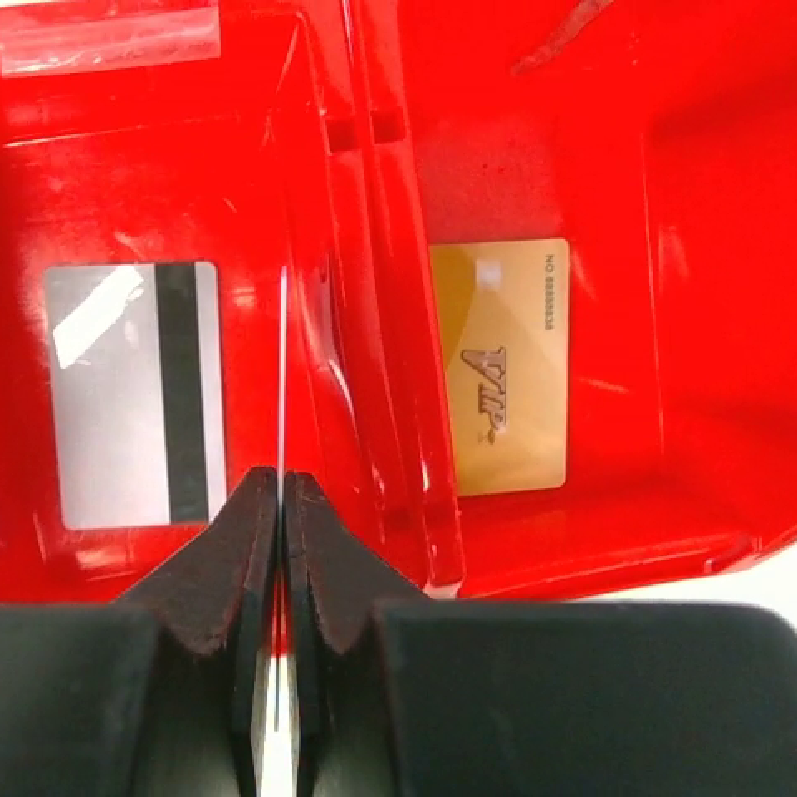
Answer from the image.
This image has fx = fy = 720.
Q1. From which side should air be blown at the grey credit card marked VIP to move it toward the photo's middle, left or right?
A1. left

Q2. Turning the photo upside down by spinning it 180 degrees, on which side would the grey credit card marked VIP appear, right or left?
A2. right

